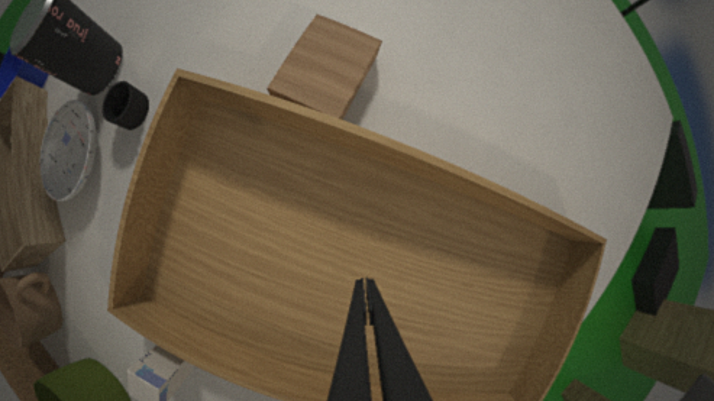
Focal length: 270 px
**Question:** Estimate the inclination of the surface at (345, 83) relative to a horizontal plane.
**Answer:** ~0°.

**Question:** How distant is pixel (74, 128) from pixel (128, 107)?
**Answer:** ~11 cm.

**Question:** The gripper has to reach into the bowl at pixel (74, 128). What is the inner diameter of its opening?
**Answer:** ~10 cm.

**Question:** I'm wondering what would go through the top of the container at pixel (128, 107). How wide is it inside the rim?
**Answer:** ~3 cm.

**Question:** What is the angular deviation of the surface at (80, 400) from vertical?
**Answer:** ~1°.

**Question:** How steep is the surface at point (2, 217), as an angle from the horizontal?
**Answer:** ~90°.

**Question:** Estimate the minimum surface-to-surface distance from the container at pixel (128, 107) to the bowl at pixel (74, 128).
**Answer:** ~2 cm.

